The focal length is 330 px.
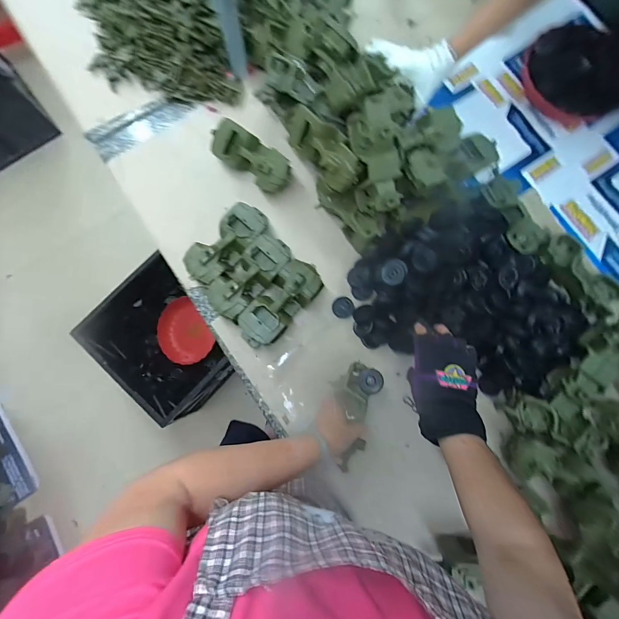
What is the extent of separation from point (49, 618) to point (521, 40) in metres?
1.23

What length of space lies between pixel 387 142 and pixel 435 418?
1.547ft

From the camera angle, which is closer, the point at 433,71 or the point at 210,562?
the point at 210,562

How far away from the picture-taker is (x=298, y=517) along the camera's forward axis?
28.5cm

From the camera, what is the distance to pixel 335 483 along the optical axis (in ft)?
2.07

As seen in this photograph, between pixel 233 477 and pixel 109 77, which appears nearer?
pixel 233 477

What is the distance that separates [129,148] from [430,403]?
822mm

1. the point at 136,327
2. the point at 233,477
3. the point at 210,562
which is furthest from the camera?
the point at 136,327

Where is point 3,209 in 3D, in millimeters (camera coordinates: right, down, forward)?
(-1442, -472, 1531)

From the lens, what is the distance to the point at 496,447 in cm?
64.6

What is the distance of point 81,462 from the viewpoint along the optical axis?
1.34 metres

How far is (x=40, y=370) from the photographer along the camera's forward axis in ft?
4.68

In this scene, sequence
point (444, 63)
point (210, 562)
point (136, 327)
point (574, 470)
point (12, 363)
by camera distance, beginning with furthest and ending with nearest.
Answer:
point (12, 363), point (136, 327), point (444, 63), point (574, 470), point (210, 562)

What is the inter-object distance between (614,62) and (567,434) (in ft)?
3.14

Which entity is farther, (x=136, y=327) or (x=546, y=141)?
(x=136, y=327)

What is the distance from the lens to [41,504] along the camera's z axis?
130.8cm

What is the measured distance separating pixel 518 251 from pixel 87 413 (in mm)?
1662

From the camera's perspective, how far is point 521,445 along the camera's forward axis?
608 mm

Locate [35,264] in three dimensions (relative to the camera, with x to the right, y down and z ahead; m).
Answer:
(-1.258, -0.208, 1.495)

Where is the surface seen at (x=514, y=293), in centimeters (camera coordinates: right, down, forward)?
(37.7, -3.0, 59.8)

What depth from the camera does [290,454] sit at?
0.44m

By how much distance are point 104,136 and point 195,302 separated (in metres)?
0.45

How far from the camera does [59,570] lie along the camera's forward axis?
0.724 ft
